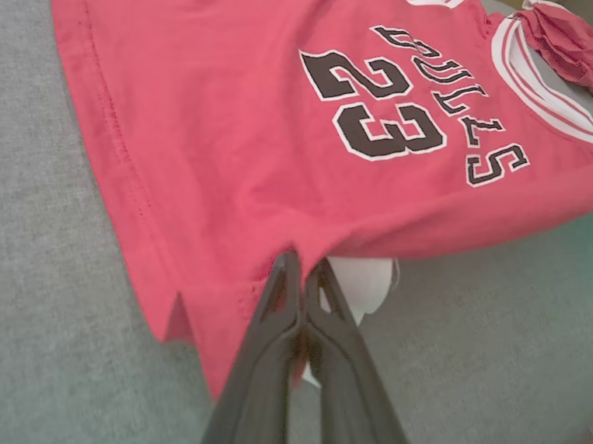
the surface at (520, 420) z-depth = 19.4 cm.
the surface at (479, 22) distance from viewpoint = 38.7 cm.
excess range of the surface at (368, 109) relative to the surface at (72, 105) = 6.9 cm.
camera range to the surface at (576, 291) = 25.5 cm.
the surface at (111, 346) vs the surface at (558, 267) farther = The surface at (558, 267).
